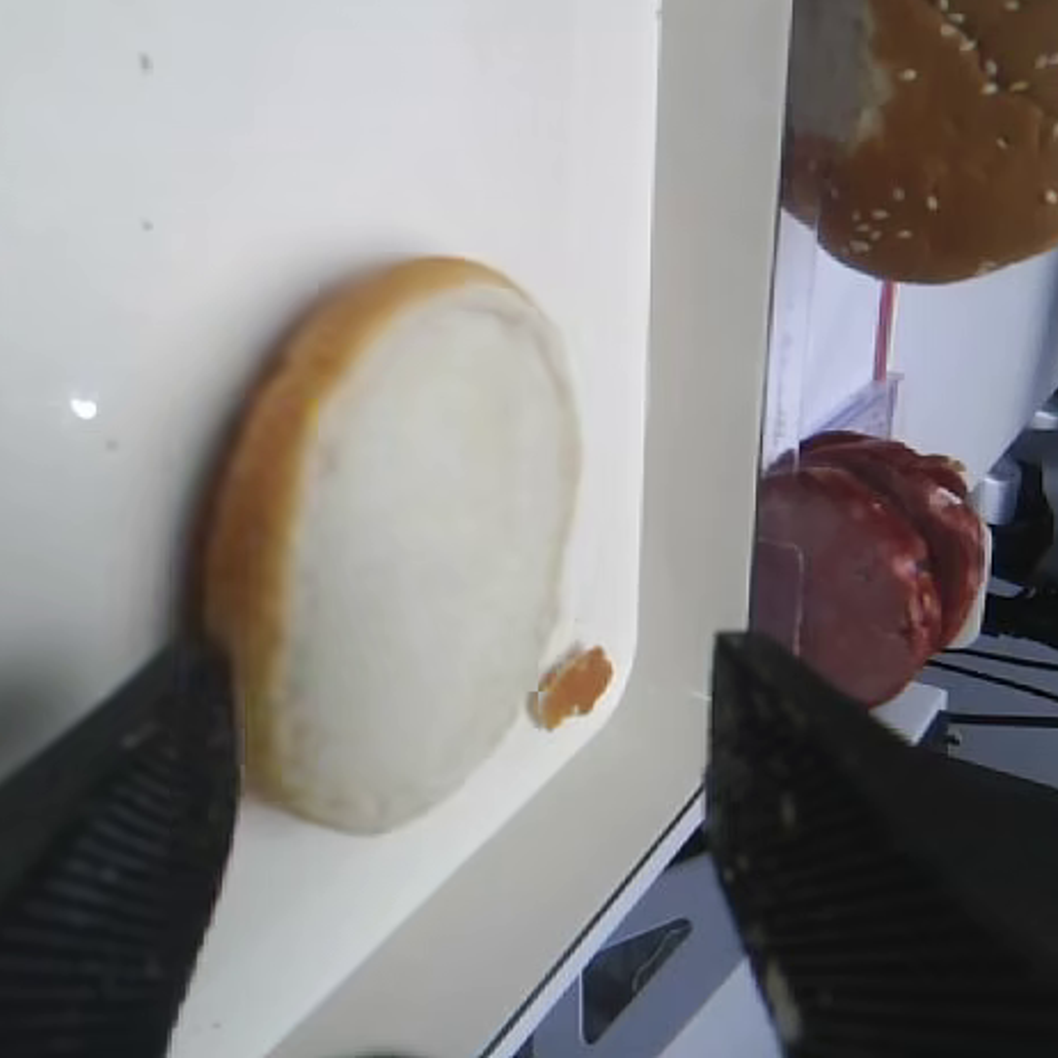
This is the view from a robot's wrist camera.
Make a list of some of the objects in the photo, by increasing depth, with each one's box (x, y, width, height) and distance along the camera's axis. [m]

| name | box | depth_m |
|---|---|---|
| white bread bun half | [204, 259, 378, 575] | 0.158 |
| orange crumb piece | [529, 646, 85, 85] | 0.240 |
| red salami slice | [751, 465, 192, 240] | 0.262 |
| red salami slice | [802, 442, 183, 206] | 0.268 |

